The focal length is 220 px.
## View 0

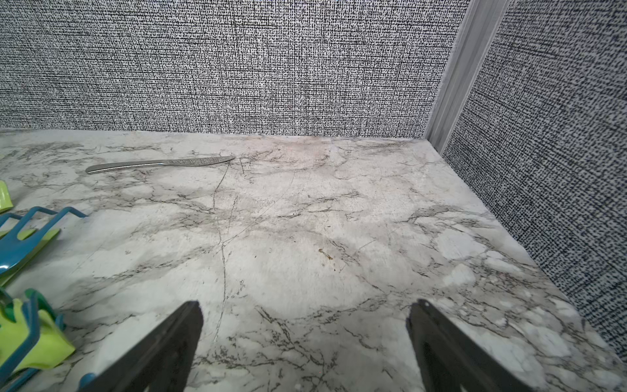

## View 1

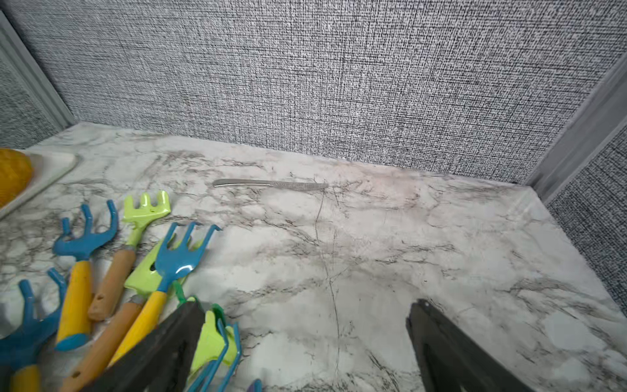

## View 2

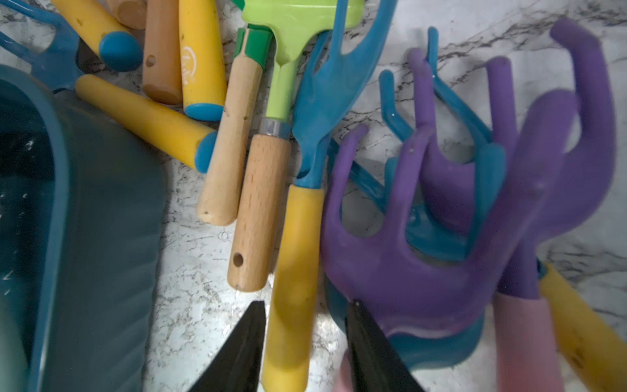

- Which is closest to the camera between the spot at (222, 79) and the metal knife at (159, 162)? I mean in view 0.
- The metal knife at (159, 162).
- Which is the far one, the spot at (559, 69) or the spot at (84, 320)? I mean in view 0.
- The spot at (559, 69).
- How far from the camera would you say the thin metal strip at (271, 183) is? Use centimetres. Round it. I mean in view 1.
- 44 centimetres.
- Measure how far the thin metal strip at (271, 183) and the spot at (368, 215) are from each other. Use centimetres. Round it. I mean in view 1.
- 20 centimetres.
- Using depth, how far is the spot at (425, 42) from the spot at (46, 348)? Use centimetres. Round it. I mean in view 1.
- 64 centimetres.
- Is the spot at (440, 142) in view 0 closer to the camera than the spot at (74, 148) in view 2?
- No.
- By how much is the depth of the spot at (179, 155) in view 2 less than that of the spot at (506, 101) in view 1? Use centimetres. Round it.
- 25 centimetres.
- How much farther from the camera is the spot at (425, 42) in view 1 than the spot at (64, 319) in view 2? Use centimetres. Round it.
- 28 centimetres.
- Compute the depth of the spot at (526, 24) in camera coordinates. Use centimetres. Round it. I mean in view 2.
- 12 centimetres.
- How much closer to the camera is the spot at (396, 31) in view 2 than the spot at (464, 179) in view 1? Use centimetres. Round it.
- 30 centimetres.
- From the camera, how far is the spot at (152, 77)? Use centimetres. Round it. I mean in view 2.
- 13 centimetres.
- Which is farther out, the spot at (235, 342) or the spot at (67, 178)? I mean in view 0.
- The spot at (67, 178).
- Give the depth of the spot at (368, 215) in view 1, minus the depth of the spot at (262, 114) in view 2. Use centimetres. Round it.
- 24 centimetres.
